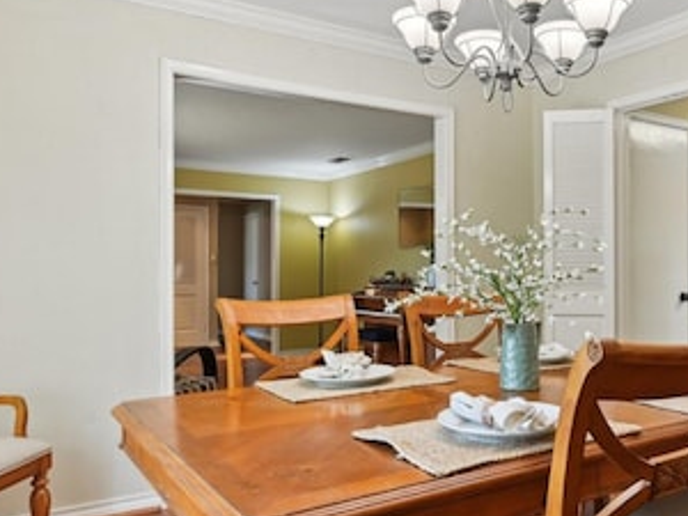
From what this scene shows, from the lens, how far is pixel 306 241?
29.2 feet

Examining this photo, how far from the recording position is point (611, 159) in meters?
3.61

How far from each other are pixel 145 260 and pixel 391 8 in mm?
1620

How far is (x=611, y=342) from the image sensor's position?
2.79ft

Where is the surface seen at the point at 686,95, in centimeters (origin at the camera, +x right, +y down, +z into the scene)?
(174, -83, 327)

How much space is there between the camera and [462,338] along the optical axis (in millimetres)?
3936

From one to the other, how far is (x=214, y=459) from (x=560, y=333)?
2.80 m

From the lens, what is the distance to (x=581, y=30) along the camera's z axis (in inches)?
81.2

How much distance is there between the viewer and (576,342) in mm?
3791

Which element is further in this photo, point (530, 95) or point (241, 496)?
point (530, 95)

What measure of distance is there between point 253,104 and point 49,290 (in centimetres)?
269

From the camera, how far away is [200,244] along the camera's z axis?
29.8 ft

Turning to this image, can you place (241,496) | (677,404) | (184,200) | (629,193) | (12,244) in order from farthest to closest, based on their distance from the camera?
1. (184,200)
2. (629,193)
3. (12,244)
4. (677,404)
5. (241,496)

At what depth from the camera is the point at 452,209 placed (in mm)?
3917

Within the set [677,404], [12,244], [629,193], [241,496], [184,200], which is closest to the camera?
[241,496]

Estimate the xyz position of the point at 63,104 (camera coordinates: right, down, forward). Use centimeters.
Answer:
(-112, -63, 317)

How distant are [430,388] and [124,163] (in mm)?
1930

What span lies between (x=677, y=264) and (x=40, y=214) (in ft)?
11.0

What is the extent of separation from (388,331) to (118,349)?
3.25m

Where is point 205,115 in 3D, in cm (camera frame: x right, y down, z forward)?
(-105, -113, 589)

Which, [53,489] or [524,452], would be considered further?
[53,489]

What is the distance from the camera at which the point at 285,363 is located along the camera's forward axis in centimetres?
227
